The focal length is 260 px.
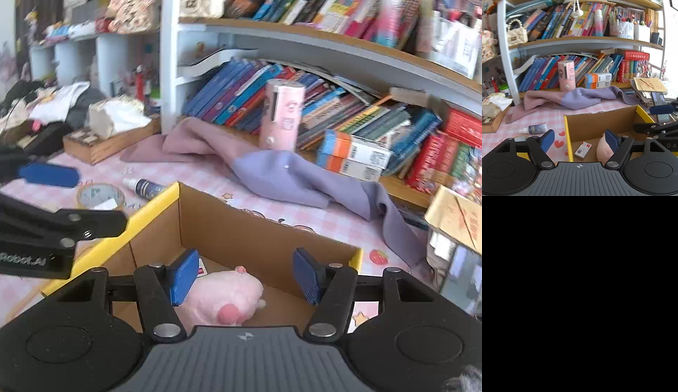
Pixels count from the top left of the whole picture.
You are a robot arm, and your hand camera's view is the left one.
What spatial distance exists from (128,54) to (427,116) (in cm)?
104.2

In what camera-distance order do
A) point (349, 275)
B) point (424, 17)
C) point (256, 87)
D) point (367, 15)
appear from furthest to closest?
1. point (256, 87)
2. point (367, 15)
3. point (424, 17)
4. point (349, 275)

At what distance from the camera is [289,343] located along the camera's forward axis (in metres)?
0.052

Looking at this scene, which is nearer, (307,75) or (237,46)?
(307,75)

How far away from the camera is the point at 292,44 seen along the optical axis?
0.645m

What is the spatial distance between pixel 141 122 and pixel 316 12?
46.6 centimetres

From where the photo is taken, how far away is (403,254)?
409 mm

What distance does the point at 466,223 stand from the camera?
1.080ft

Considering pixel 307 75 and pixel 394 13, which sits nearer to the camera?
pixel 394 13

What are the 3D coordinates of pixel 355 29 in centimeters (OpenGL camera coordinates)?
(23.9, 34.7, -43.5)

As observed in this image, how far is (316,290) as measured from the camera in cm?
9.3

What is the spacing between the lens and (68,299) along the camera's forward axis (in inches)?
2.71

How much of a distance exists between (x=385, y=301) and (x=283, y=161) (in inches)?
17.81

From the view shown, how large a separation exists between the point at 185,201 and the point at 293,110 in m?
0.316

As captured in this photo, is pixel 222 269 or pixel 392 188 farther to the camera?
pixel 392 188

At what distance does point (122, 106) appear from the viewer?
1.821ft

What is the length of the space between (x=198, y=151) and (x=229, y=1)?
1.245 ft

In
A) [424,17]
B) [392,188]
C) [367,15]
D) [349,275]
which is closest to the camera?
[349,275]

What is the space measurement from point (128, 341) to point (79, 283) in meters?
0.040

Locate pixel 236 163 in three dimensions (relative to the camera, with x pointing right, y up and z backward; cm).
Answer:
(-0.8, 6.3, -50.9)

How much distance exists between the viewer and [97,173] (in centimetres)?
54.1

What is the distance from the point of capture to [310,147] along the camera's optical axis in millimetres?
602

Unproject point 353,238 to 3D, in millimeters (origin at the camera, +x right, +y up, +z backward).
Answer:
(203, -78, -443)
